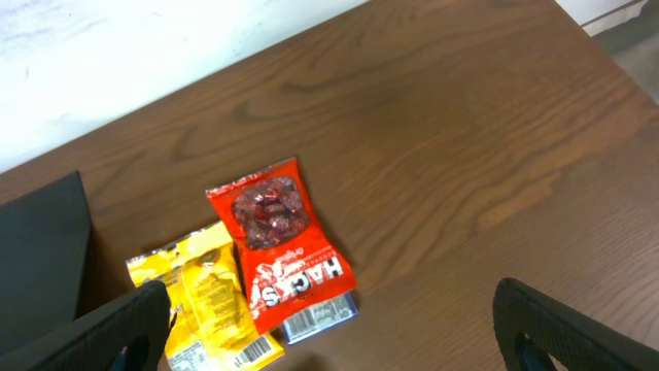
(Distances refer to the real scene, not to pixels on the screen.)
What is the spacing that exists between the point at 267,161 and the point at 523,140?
313mm

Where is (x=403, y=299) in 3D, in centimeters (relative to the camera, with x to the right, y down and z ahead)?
(8.2, 12.4, 35.7)

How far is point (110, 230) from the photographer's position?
40.5 centimetres

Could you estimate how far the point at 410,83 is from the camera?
43.5 centimetres

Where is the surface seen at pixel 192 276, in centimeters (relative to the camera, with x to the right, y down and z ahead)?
(-14.2, 9.8, 35.1)

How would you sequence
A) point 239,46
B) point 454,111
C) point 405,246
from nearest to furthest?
point 405,246 → point 454,111 → point 239,46

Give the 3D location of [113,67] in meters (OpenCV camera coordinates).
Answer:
(-0.265, -0.145, 0.413)

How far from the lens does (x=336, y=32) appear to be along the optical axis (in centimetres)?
47.0

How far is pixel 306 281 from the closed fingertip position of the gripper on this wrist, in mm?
267

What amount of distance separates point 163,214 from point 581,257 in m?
0.478

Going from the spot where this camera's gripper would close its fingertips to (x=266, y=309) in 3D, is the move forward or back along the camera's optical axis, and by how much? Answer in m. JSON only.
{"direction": "forward", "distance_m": 0.252}

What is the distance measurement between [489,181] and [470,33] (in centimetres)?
21.3

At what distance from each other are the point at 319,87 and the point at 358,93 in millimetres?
53

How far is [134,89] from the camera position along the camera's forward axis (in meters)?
0.450

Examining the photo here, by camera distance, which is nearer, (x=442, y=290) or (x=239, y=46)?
(x=442, y=290)

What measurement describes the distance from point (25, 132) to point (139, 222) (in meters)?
0.203

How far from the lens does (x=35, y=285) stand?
359 mm

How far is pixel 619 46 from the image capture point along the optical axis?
984 millimetres

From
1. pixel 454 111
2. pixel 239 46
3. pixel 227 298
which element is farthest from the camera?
pixel 239 46

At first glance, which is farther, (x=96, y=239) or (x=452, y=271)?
(x=96, y=239)

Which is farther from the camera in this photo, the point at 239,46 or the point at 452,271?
the point at 239,46

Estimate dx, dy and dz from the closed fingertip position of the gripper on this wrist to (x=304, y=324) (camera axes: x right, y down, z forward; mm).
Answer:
(-22, 107, 242)

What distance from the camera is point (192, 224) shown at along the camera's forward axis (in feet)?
1.310

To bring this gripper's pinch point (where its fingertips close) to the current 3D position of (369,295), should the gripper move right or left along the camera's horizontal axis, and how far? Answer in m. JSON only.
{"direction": "right", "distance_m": 0.046}

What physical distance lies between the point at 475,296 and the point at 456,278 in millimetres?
25

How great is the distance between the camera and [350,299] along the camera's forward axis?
34.1 cm

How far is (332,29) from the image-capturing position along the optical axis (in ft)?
1.548
